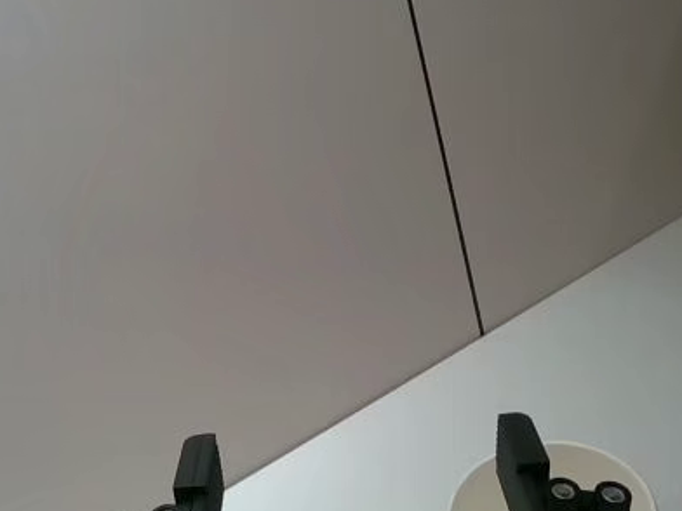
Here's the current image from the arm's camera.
The camera sees the spot at pixel [105, 160] at a depth of forty-four centimetres.
From where the picture was taken, the spot at pixel [397, 169] is about fifty-six centimetres away.
The spot at pixel [637, 197] has a depth from the camera of seventy-two centimetres.
Of the spot at pixel [364, 86] and the spot at pixel [581, 270], the one in front from the camera's view is the spot at pixel [364, 86].
The vector from the spot at pixel [637, 197] to the spot at pixel [4, 101] has a length of sixty centimetres.
